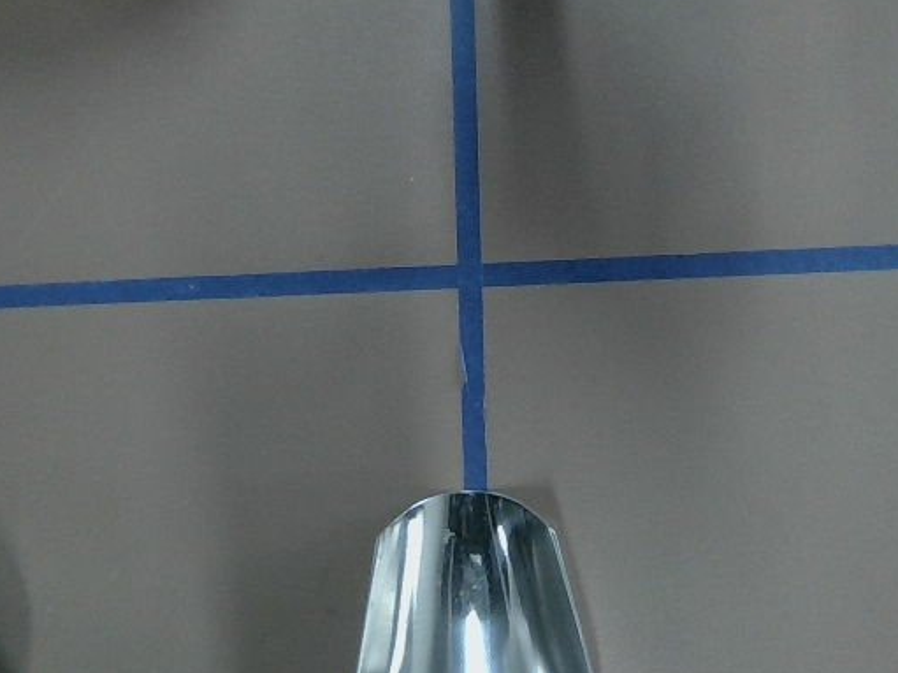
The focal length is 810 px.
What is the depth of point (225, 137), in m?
0.349
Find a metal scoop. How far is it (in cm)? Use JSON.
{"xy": [475, 668], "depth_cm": 32.0}
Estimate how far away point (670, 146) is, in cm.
33.6
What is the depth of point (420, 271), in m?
0.343
